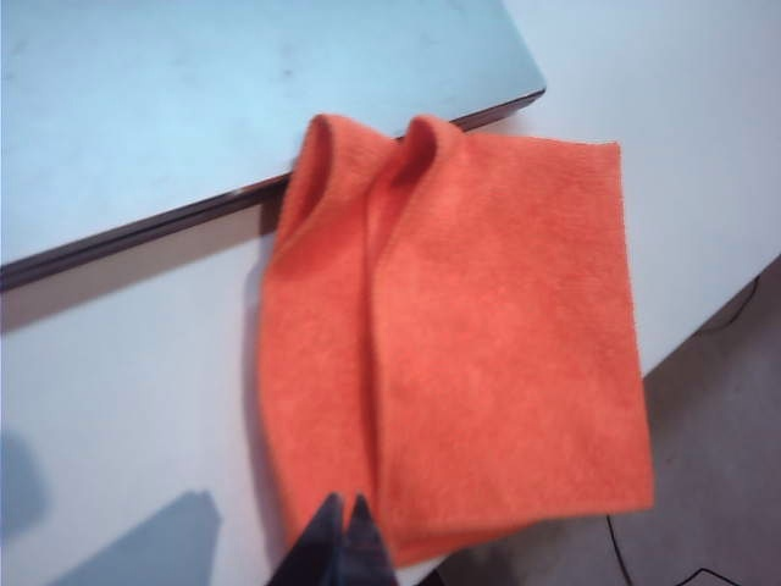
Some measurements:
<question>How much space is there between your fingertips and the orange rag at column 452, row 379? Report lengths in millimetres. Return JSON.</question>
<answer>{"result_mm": 101}</answer>
